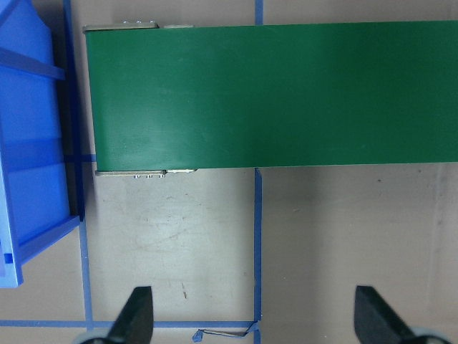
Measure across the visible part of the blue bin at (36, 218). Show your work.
Physical size ~ 26.4 cm
Edge pixels: (39, 18), (39, 252)
Apparent size = 252 - 18 = 234 px
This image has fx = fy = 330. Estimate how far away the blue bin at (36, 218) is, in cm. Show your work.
Distance = focal length * physical size / apparent size = 330 * 26.4 / 234 = 37.2 cm
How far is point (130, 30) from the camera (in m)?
0.35
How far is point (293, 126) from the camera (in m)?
0.36
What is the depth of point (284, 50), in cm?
35.4
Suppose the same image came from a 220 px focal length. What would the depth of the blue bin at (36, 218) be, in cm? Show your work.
Distance = focal length * physical size / apparent size = 220 * 26.4 / 234 = 24.8 cm
